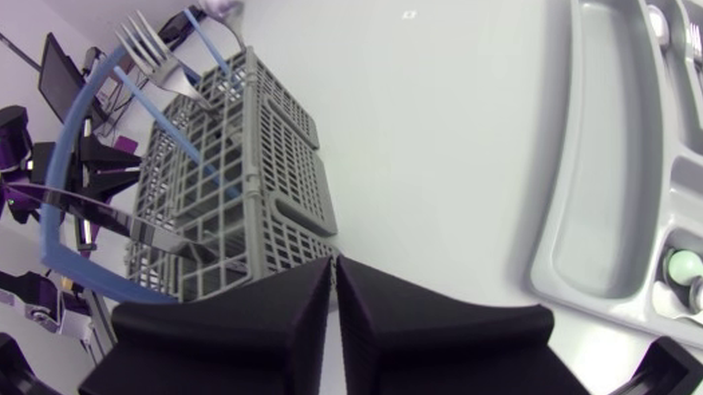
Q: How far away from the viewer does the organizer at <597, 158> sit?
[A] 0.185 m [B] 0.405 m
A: [A]
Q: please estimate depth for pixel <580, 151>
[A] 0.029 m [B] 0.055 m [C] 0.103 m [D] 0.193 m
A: [D]
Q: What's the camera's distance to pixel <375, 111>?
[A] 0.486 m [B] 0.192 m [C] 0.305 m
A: [C]
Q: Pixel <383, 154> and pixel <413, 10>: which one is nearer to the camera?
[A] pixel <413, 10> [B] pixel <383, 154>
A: [B]
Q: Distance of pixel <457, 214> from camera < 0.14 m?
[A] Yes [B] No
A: [B]
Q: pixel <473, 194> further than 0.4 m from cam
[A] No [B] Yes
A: [A]
